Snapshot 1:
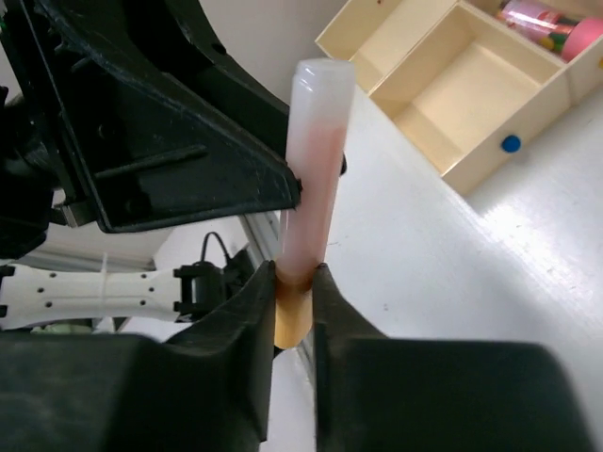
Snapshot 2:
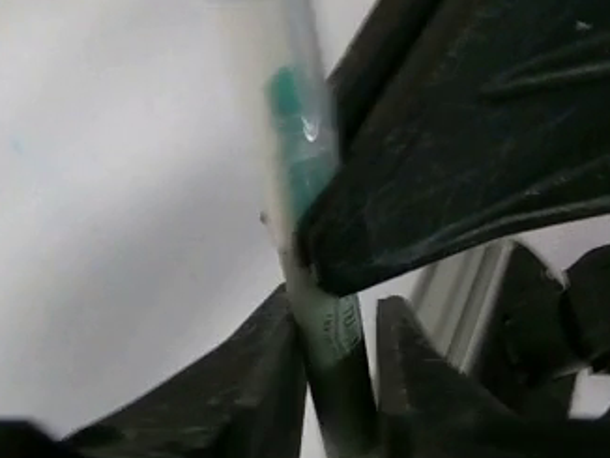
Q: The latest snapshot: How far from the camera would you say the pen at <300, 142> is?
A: 9.8 centimeters
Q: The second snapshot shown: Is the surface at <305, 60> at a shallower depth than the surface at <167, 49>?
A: yes
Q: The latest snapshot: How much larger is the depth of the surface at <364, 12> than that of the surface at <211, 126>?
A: 16.2 centimeters
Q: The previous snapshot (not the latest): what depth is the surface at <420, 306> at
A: 44.1 centimeters
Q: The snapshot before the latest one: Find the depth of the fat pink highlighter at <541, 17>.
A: 38.9 centimeters
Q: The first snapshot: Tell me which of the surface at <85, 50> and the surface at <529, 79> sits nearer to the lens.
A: the surface at <85, 50>
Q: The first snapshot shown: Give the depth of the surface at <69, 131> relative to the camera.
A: 13.4 centimeters
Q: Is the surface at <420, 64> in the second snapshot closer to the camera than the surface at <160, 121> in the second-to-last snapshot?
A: yes
